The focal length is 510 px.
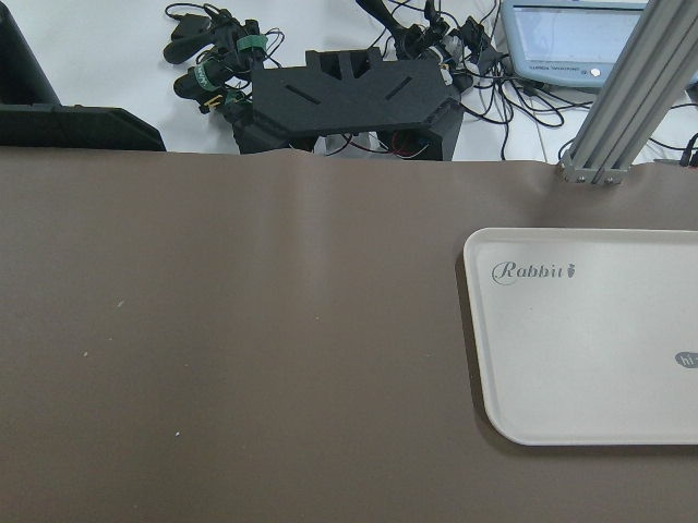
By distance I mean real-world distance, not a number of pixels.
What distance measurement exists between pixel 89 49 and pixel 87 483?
731mm

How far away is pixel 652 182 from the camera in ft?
1.919

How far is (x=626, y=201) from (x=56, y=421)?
2.008ft

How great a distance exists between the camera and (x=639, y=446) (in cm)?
42.7

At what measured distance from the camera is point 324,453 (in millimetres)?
418

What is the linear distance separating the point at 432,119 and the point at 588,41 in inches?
17.21

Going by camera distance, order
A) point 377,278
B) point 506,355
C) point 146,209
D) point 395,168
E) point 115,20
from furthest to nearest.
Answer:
point 115,20 → point 395,168 → point 146,209 → point 377,278 → point 506,355

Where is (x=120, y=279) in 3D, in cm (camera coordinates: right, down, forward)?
(-22.6, 1.5, 50.1)

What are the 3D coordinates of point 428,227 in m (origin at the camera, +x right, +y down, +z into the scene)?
(0.084, -0.040, 0.545)

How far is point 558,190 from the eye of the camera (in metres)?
0.575

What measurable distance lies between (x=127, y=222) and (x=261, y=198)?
5.64 inches

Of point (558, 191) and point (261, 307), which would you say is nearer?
point (261, 307)

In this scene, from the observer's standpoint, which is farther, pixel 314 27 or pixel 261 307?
pixel 314 27

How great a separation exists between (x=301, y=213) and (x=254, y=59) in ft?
0.966

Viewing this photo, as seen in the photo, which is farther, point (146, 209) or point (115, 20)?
point (115, 20)

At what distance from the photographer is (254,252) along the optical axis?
1.714 ft

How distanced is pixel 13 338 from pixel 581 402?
516 millimetres

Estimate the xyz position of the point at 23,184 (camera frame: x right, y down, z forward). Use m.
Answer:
(-0.364, -0.089, 0.564)

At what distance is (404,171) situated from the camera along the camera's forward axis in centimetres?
58.7

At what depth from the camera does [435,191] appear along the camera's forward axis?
1.878 feet

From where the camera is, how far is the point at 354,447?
0.421 m

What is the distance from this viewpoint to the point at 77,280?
19.69 inches

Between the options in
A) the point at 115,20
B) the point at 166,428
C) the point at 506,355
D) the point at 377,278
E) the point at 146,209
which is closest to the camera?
the point at 166,428
